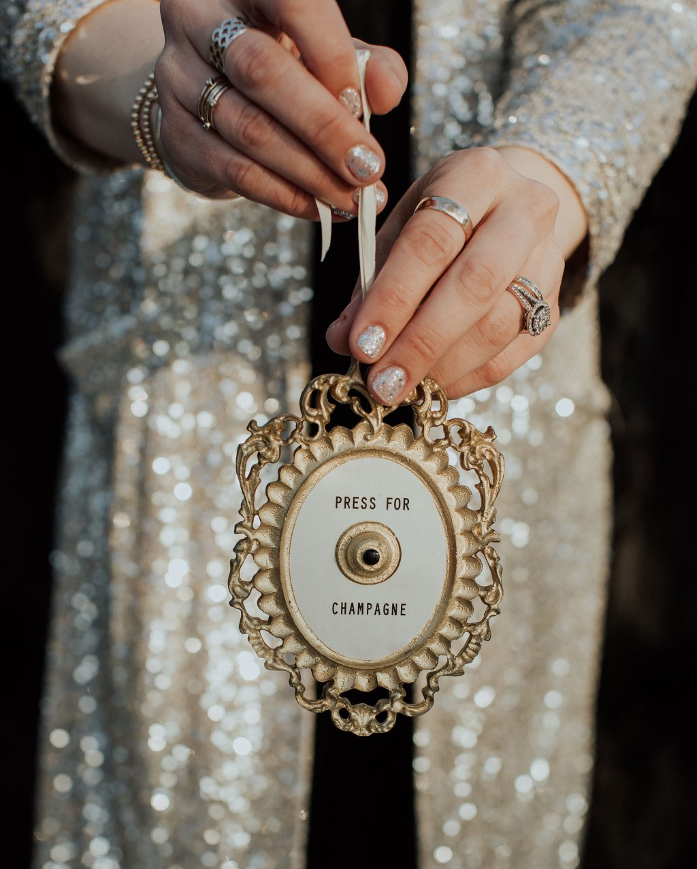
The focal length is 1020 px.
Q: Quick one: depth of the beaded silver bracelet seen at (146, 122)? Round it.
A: The depth of the beaded silver bracelet seen at (146, 122) is 37 cm.
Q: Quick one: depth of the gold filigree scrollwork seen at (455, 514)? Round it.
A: The depth of the gold filigree scrollwork seen at (455, 514) is 34 cm.
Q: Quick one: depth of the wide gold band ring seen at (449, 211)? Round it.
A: The depth of the wide gold band ring seen at (449, 211) is 31 cm.
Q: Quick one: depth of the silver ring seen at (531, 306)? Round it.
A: The depth of the silver ring seen at (531, 306) is 33 cm.
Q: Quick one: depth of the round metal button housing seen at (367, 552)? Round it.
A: The depth of the round metal button housing seen at (367, 552) is 33 cm.
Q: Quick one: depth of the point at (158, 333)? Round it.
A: The depth of the point at (158, 333) is 48 cm.
